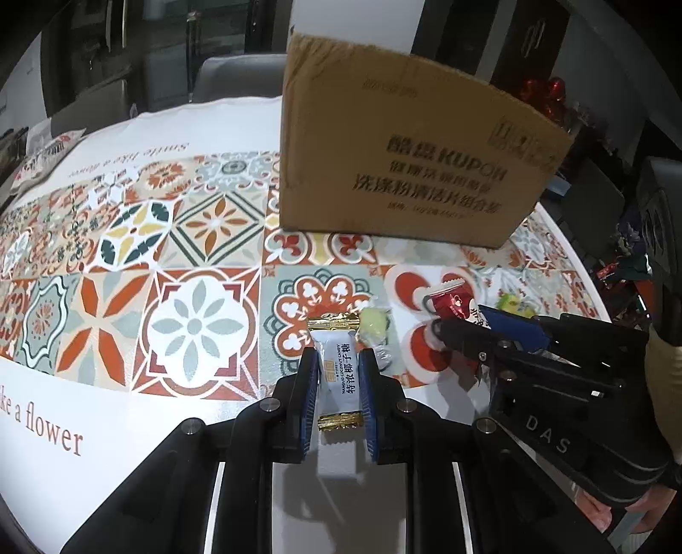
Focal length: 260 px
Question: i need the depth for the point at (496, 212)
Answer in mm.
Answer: It's 199 millimetres away.

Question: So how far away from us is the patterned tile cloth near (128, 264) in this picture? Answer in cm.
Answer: 17.1 centimetres or so.

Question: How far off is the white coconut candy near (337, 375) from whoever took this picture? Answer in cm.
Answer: 12.3 centimetres.

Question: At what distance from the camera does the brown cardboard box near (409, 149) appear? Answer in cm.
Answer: 15.0 centimetres, roughly.

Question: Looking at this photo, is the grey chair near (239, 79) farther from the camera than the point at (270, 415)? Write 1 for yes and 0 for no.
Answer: 1

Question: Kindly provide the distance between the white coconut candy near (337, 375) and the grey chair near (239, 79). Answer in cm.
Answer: I'd say 65.3 centimetres.

